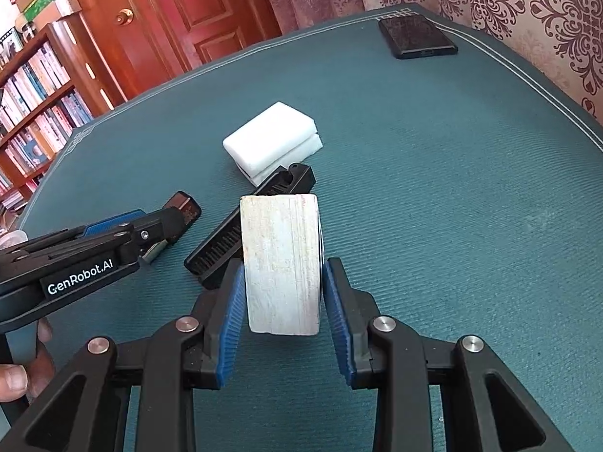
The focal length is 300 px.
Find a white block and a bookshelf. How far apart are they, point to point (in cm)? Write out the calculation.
White block: pixel (280, 228), depth ~ 11.2 cm
Bookshelf: pixel (57, 83), depth ~ 95.7 cm
Gap in the image plane ~ 106.8 cm
Depth gap = 95.7 - 11.2 = 84.5 cm
Straight-line distance = sqrt(gap in the image plane**2 + depth gap**2) = sqrt(106.8**2 + 84.5**2) = 136.2 cm
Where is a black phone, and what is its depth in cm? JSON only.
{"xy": [412, 37], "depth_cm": 31.6}
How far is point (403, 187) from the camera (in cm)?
17.8
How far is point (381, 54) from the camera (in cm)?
32.0
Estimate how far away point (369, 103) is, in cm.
25.2
